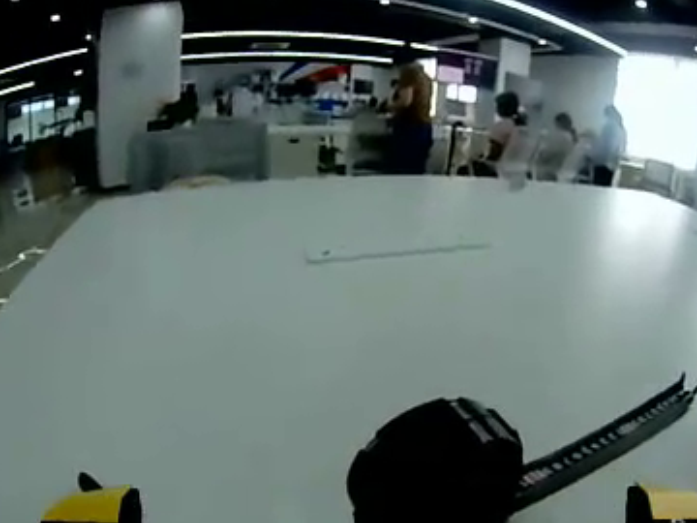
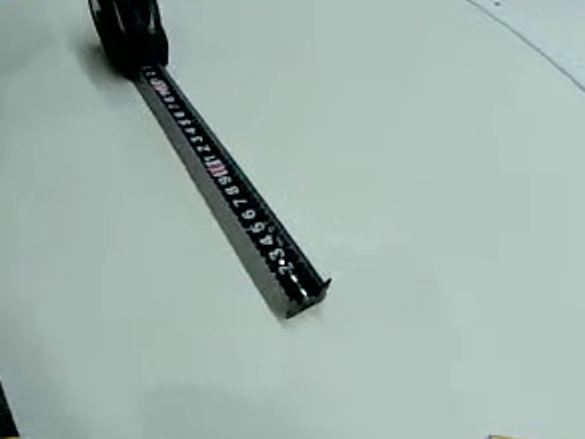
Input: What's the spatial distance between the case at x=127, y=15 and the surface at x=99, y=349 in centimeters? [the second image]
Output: 23.8 cm
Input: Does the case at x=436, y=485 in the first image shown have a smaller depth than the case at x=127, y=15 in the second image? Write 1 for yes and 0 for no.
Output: 1
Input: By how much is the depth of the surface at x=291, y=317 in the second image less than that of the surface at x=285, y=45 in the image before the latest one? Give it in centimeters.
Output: 540.8 cm
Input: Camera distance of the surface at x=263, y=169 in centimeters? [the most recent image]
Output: 27.3 cm
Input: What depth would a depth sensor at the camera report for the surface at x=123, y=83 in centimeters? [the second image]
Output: 31.5 cm
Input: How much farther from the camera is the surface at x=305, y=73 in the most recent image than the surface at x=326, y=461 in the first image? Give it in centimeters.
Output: 9.0 cm
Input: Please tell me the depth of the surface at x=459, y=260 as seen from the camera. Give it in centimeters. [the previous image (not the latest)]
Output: 57.7 cm
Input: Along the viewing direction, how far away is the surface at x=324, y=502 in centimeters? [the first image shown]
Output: 21.2 cm
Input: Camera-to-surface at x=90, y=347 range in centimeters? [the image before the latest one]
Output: 34.6 cm
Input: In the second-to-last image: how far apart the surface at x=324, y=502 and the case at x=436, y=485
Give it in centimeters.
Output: 9.7 cm
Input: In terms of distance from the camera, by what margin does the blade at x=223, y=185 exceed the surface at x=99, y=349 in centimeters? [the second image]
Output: 4.7 cm
